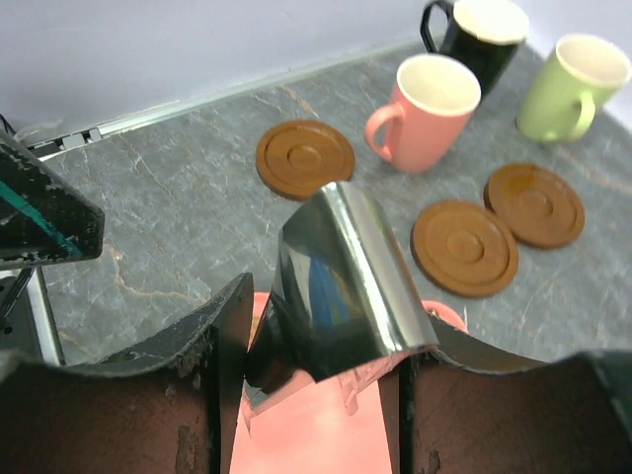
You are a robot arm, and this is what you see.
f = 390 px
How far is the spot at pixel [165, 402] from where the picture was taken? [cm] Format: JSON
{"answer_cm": 6.2}
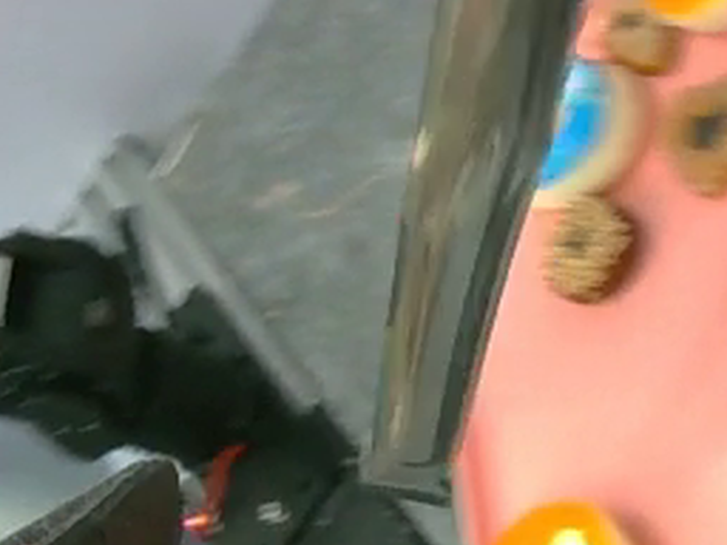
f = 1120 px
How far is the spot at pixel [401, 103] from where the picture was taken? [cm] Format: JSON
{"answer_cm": 61.2}
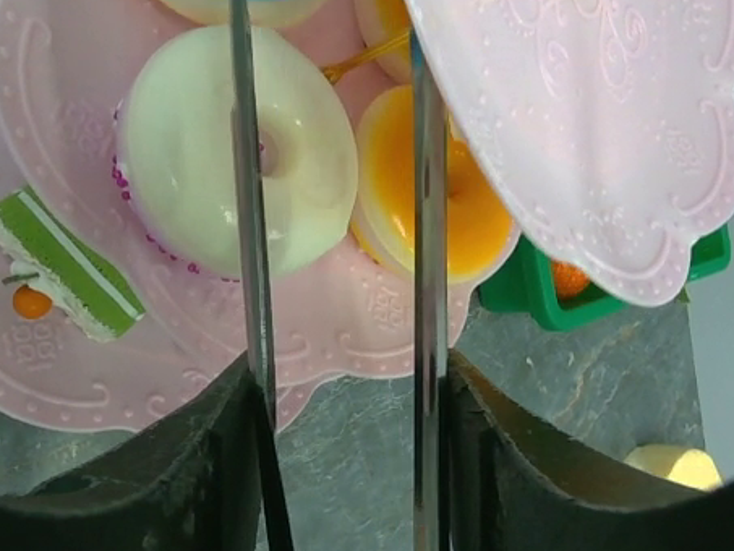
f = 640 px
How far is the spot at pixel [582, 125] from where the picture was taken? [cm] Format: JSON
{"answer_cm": 13.7}
